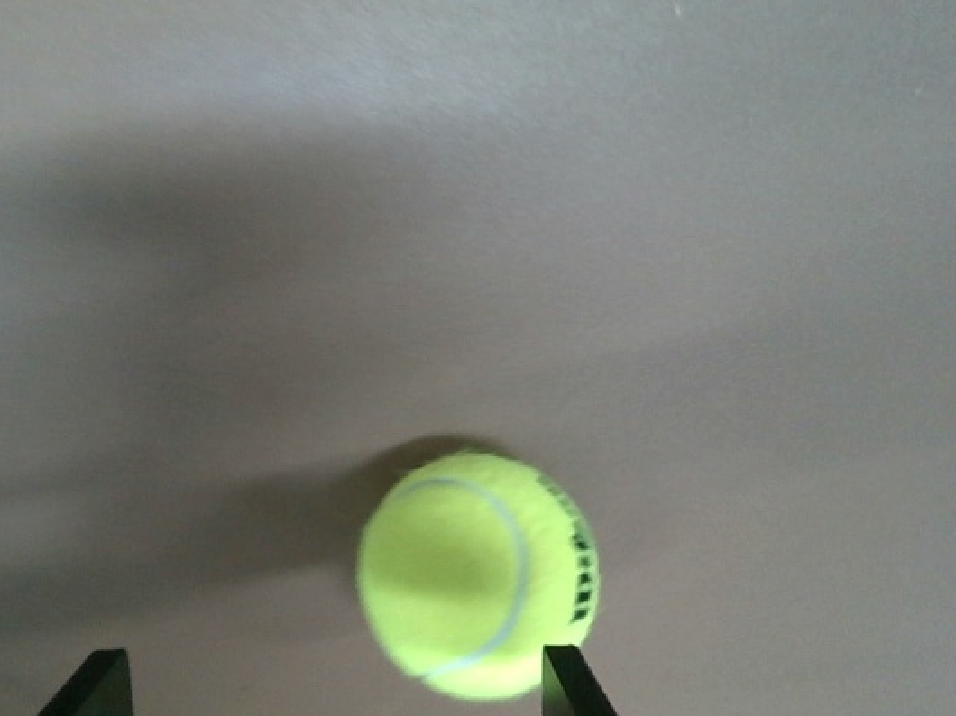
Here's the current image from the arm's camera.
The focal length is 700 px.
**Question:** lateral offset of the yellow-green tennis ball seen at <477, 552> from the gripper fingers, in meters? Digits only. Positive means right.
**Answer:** 0.035

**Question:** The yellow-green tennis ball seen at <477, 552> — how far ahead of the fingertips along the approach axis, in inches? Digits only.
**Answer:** 0.6

